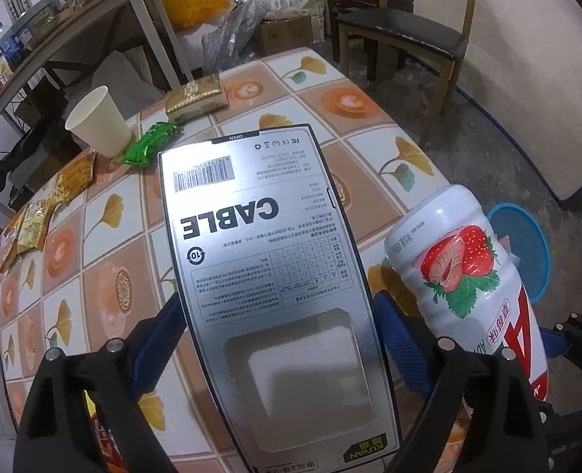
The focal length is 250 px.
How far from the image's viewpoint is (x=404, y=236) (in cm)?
11.0

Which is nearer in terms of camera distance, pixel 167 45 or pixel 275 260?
pixel 275 260

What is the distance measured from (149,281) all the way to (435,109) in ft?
2.754

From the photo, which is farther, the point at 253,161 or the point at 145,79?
the point at 145,79

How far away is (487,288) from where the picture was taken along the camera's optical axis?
0.083 meters

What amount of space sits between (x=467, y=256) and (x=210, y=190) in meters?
0.120

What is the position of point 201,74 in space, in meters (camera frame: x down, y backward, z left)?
(-0.924, -1.135, 0.507)

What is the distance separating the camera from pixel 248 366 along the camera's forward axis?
9.5 centimetres

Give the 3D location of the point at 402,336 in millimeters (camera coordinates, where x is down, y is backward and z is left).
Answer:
(38, -83, -43)

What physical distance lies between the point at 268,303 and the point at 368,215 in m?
0.113

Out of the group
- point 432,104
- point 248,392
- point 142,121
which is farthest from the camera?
point 432,104

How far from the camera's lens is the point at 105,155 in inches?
10.10

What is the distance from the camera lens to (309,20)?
930mm

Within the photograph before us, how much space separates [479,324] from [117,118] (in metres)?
0.390

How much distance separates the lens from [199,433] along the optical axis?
0.122 metres

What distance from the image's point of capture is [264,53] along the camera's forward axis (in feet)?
3.480

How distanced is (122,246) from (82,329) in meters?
0.098

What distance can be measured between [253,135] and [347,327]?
101 mm

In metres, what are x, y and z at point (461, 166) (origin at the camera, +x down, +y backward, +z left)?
(-0.255, -0.747, -0.646)

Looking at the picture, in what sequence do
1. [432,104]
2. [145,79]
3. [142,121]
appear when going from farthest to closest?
[145,79] → [432,104] → [142,121]

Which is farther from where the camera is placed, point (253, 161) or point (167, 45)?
point (167, 45)

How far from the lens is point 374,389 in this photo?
0.098 meters

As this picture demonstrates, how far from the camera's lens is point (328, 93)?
0.254m
